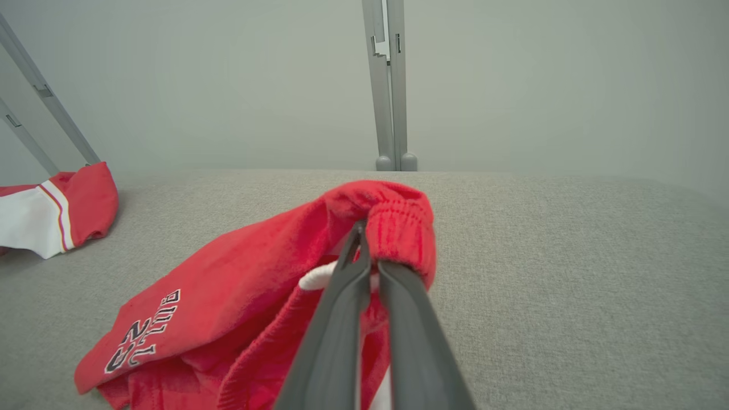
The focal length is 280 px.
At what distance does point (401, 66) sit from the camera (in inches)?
21.74

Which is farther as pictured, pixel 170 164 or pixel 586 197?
pixel 170 164

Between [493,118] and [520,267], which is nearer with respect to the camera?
[520,267]

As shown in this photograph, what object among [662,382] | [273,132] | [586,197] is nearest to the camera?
[662,382]

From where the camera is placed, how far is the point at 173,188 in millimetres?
392

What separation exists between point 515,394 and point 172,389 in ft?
0.721

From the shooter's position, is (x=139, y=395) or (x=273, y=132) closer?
(x=139, y=395)

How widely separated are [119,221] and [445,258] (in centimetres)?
39.1

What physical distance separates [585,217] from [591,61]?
409 mm

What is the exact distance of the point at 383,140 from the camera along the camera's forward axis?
652 mm

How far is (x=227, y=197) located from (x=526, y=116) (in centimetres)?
57.6

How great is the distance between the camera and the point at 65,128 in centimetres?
76.4

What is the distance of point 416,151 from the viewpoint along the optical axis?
2.155 feet

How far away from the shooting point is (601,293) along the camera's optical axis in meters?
0.198

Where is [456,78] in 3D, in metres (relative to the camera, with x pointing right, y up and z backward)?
(0.180, 0.293, -0.547)

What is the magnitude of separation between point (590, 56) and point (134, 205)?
0.769 meters

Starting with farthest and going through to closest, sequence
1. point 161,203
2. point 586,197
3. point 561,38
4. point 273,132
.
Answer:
point 273,132 → point 561,38 → point 161,203 → point 586,197

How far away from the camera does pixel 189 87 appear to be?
0.648m

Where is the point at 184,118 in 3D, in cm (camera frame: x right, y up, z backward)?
(-46.4, 27.8, -70.0)

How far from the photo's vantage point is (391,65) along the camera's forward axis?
1.823ft

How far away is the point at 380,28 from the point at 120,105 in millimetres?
700

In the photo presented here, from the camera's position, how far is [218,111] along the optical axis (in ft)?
2.212

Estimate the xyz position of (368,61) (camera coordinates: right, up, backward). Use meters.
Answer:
(0.006, 0.332, -0.556)
